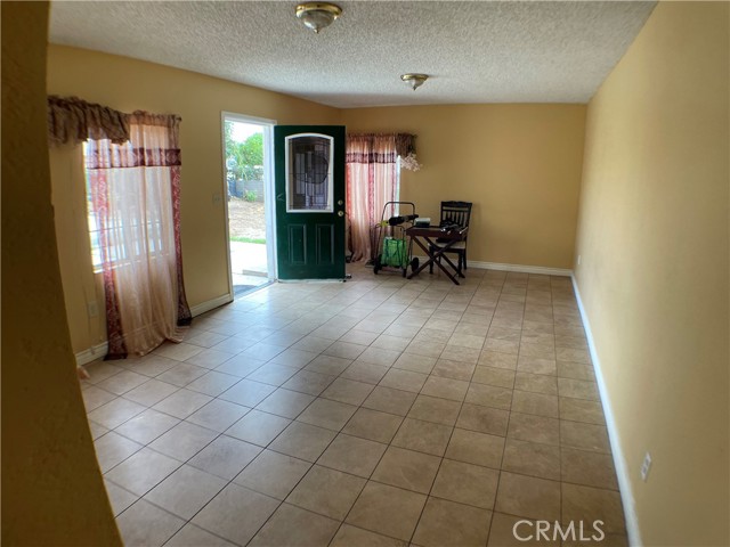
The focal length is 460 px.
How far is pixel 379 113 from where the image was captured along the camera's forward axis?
6.78 metres

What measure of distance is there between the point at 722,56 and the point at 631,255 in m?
1.31

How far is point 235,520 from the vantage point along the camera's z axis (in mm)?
1984

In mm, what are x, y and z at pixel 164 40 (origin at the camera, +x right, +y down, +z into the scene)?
(-1363, -1588, 3143)

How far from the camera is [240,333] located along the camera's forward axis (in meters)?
4.14

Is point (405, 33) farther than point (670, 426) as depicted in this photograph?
Yes

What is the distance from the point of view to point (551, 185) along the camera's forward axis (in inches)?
241

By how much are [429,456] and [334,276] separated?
370 centimetres

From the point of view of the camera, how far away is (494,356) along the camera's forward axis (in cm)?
367

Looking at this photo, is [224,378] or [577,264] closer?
[224,378]

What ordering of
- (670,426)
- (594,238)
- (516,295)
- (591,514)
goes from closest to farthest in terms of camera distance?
(670,426), (591,514), (594,238), (516,295)

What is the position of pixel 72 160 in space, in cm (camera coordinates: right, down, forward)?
(-205, -80, 323)

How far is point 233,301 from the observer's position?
200 inches

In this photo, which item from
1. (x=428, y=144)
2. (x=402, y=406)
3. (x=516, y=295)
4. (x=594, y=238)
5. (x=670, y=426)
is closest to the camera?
(x=670, y=426)

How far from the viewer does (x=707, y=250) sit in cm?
140

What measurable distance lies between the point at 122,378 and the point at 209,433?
42.1 inches

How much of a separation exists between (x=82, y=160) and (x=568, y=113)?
5.44m

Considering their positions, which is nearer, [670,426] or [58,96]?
[670,426]

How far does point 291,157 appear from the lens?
18.4ft

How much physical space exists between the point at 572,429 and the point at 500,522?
0.94 m

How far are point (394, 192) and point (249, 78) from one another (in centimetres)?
292

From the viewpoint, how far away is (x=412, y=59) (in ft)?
12.1

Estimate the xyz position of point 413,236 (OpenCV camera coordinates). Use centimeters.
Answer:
(63, -48, 603)
